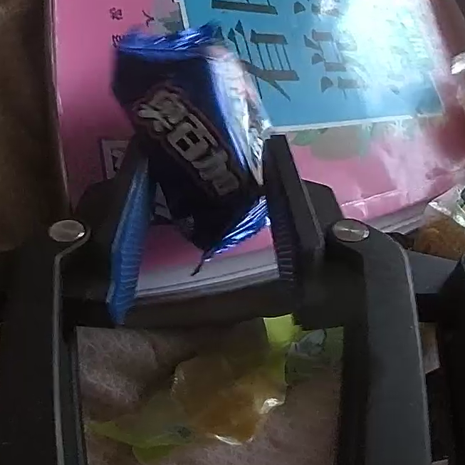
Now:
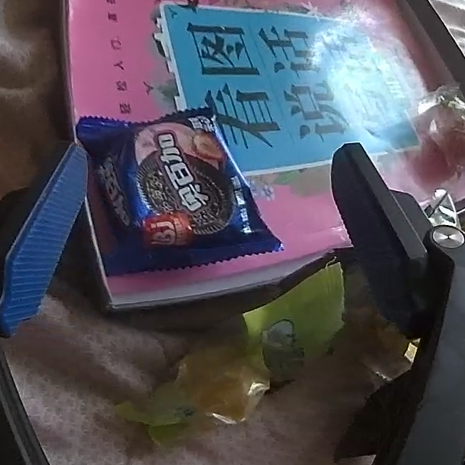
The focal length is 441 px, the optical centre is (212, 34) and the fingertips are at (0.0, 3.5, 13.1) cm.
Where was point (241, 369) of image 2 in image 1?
[255, 382]
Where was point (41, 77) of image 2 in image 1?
out of view
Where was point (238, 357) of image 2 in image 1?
[252, 367]
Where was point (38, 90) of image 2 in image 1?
[11, 10]
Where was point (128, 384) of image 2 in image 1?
[109, 395]
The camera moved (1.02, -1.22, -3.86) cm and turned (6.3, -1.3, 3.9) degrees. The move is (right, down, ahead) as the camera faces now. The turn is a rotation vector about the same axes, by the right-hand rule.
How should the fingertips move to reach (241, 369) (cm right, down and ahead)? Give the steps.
Match in image 1: (255, 382)
Lens distortion: large, but it mostly cancels out here
Without the rotation = (255, 382) rotated by (-6.3, 1.3, -3.9) degrees = (298, 465)
Parallax in y = 465 - 369 = 96 px
Pixels from centre = 465 - 34 = 431 px
Depth = (focal length * move down - pixels from centre * move ahead) / parallax = (441 * (-1.22) - 431 * (-3.86)) / 96 = (-538.02 - (-1663.66)) / 96 = 1125.64 / 96 = 11.7 cm
Right of the camera: about 1.0 cm
Down from the camera: about 11.3 cm
From the fingertips = (right, down, depth) - fingertips = (1.0, 11.3, 11.7) - (0.0, 3.5, 13.1) = (1.0, 7.8, -1.4) cm
Between the fingers? no
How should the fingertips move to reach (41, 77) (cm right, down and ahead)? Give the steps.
Match in image 1: out of view, so can't triangulate
Estimated depth: about 17.9 cm
Right of the camera: about -7.4 cm
Down from the camera: about 1.8 cm
From the fingertips = (right, down, depth) - fingertips = (-7.4, 1.8, 17.9) - (0.0, 3.5, 13.1) = (-7.4, -1.7, 4.8) cm
Between the fingers? no
